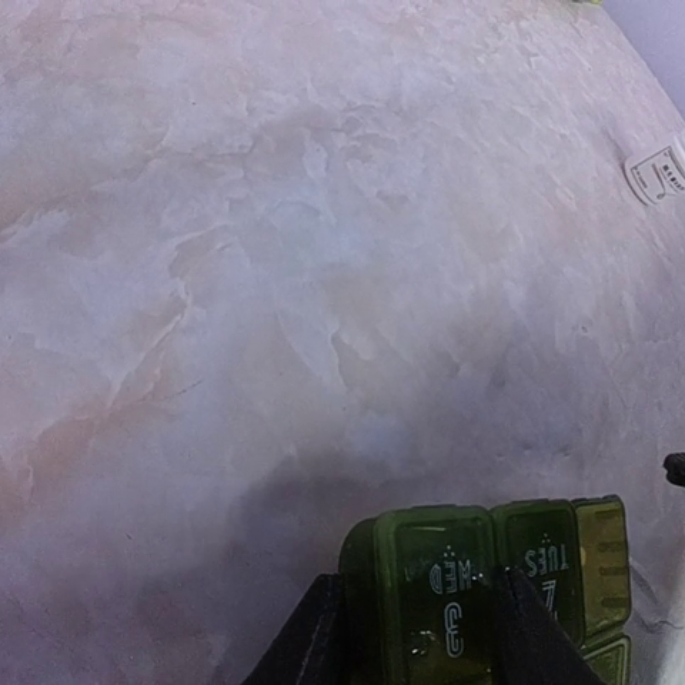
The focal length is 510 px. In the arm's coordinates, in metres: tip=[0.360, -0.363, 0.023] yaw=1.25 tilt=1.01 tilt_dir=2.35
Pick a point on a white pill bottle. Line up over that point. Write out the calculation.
White pill bottle: at (675, 161)
Where the gripper would land: (417, 592)
Gap right in the picture ≈ 0.175 m
Gap up in the picture ≈ 0.200 m
Picture right, in the arm's axes = (cos(yaw), sin(yaw)) = (cos(1.25), sin(1.25)) = (0.315, 0.949)
Picture up, in the arm's axes = (-sin(yaw), cos(yaw)) = (-0.949, 0.315)
Move = gap right * picture right + gap up * picture up = 0.175 * (0.315, 0.949) + 0.200 * (-0.949, 0.315) = (-0.135, 0.229) m
Target = tip + move = (0.360, -0.363) + (-0.135, 0.229) = (0.225, -0.134) m
Distance to move = sqrt((-0.135)^2 + 0.229^2) = 0.266 m
Already lined up (within 0.02 m)? 0.266 >= 0.02, so no
